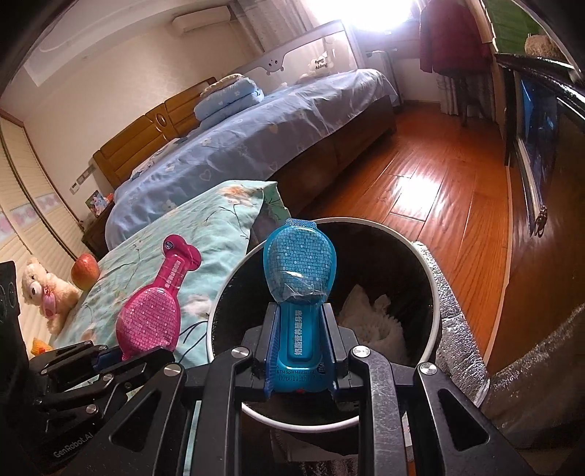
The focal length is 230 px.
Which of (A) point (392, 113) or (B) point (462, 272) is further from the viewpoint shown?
(A) point (392, 113)

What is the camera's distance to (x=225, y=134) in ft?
2.176

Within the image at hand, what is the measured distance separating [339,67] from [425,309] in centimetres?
187.7

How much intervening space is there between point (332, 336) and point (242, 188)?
1.137ft

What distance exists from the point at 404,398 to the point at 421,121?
6.623 ft

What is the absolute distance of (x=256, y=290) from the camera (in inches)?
9.83

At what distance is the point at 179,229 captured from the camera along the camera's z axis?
331mm

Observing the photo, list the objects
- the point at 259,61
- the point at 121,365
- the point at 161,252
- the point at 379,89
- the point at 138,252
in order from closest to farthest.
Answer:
the point at 121,365, the point at 161,252, the point at 138,252, the point at 379,89, the point at 259,61

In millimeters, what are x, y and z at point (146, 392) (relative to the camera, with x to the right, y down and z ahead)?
(-48, 45, 49)

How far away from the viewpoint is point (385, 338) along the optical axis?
0.578 feet

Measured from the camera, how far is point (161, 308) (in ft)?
0.422

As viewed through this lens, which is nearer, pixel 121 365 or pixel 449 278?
pixel 121 365

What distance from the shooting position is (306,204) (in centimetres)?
99.4

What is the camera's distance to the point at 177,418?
48 millimetres

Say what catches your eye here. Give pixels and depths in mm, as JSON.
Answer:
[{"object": "blue packet", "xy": [297, 293], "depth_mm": 115}]

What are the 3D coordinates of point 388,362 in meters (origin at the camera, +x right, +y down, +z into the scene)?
(0.034, 0.041, 0.071)

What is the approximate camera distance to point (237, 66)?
2.266 m

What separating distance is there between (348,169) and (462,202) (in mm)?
668
